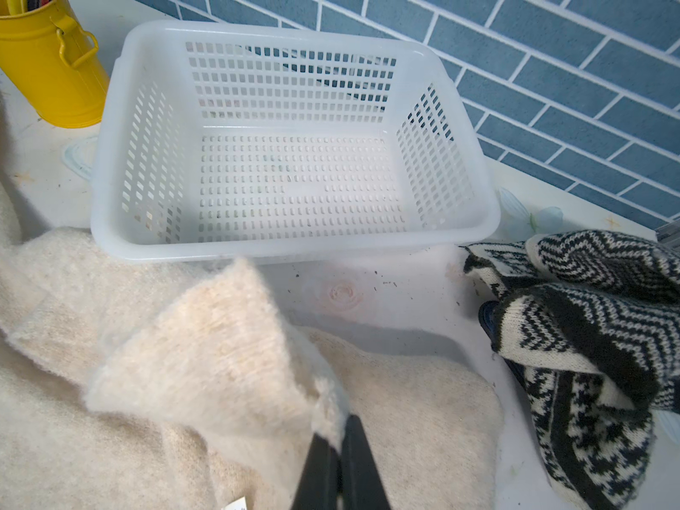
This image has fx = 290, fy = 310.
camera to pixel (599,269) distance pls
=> roughly 265 mm
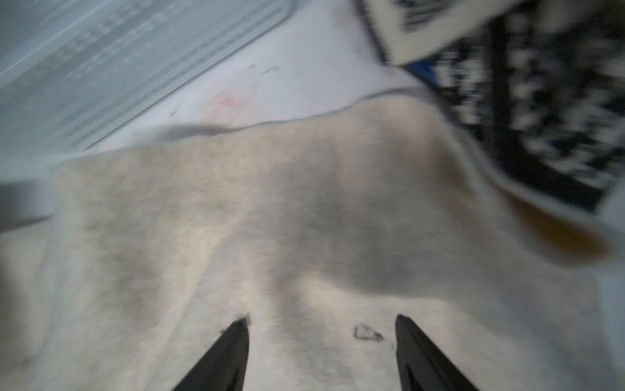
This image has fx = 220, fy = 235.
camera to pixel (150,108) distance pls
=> roughly 239 mm
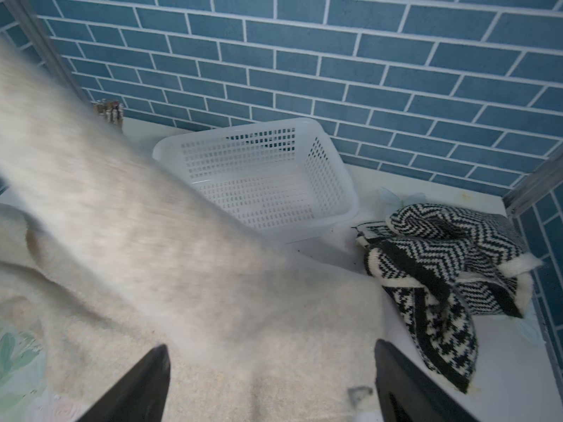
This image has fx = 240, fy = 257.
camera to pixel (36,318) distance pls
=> roughly 368 mm
